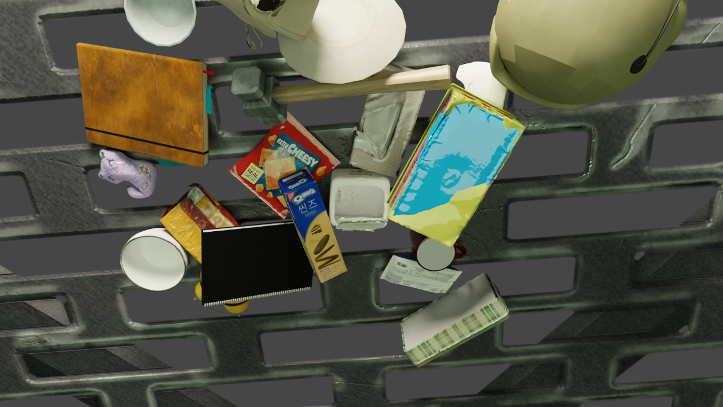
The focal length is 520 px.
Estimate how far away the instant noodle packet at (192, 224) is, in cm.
92.0
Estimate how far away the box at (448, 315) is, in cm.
98.8
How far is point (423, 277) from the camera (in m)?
0.967
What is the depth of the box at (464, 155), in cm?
79.8
